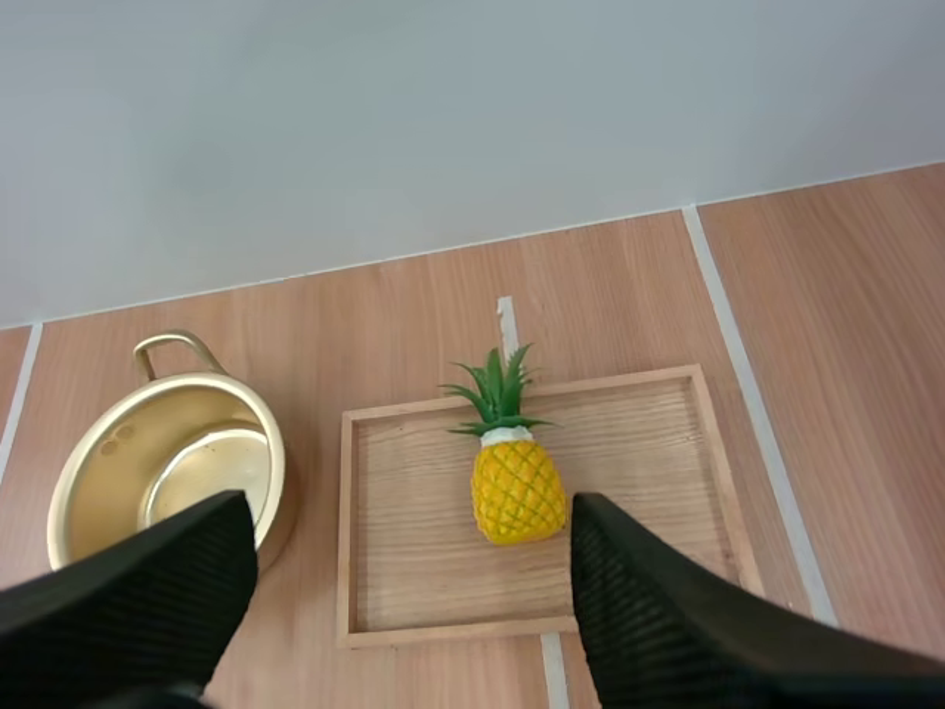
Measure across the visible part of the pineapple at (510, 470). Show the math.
Actual size ≈ 11.4 cm
Endpoints: (484, 368), (528, 541)
Apparent size = √((528 - 484)² + (541 - 368)²) = 179 px
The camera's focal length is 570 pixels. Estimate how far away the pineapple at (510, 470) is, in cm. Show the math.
Depth = focal length · actual size / apparent size = 570 · 11.4 / 179 = 36.3 cm
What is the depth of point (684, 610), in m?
0.067
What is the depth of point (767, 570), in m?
0.354
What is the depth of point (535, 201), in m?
0.453
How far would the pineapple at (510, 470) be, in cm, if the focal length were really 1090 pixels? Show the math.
Depth = focal length · actual size / apparent size = 1090 · 11.4 / 179 = 69.4 cm
